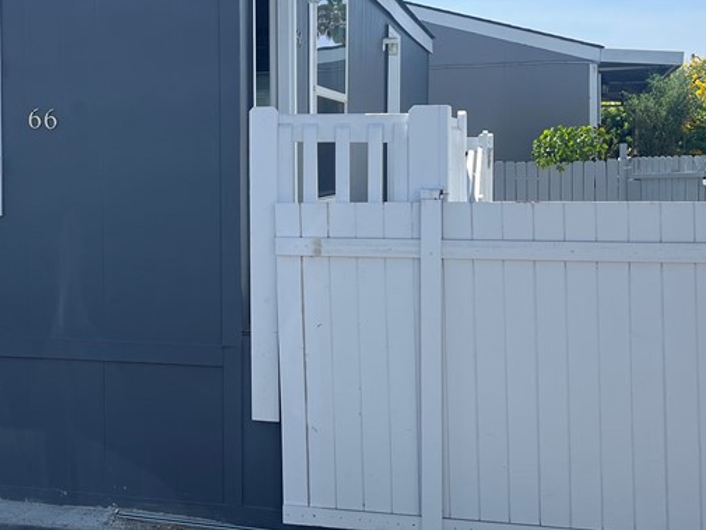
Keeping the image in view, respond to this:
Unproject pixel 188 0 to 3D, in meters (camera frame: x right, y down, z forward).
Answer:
(-0.80, -1.28, 4.91)

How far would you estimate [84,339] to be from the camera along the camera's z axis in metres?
5.14

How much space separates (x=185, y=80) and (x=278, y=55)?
50.5 inches

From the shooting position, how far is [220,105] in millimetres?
4926

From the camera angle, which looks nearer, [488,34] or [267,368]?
[267,368]

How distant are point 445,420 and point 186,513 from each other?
140 centimetres

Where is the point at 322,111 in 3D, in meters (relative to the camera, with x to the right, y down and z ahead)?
(-0.22, -1.10, 7.39)

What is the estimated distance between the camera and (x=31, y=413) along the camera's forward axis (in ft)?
17.2

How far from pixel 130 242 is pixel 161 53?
0.95 metres

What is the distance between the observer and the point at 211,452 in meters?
5.08

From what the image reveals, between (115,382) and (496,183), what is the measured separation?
859 cm

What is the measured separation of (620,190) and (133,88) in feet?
30.0

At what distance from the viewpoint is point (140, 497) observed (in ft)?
17.0

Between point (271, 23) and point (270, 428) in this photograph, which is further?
point (271, 23)

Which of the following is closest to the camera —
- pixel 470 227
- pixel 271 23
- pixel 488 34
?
pixel 470 227

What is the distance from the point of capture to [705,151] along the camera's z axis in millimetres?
17886

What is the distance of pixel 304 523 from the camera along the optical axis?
15.9ft

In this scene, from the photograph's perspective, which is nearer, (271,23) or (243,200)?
(243,200)

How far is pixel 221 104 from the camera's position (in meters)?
4.92

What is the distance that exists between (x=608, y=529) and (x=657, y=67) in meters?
16.1

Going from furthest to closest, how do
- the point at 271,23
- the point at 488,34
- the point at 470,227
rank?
the point at 488,34 > the point at 271,23 > the point at 470,227

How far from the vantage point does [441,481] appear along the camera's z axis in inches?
184

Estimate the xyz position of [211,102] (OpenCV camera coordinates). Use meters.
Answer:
(-0.68, -0.78, 4.93)
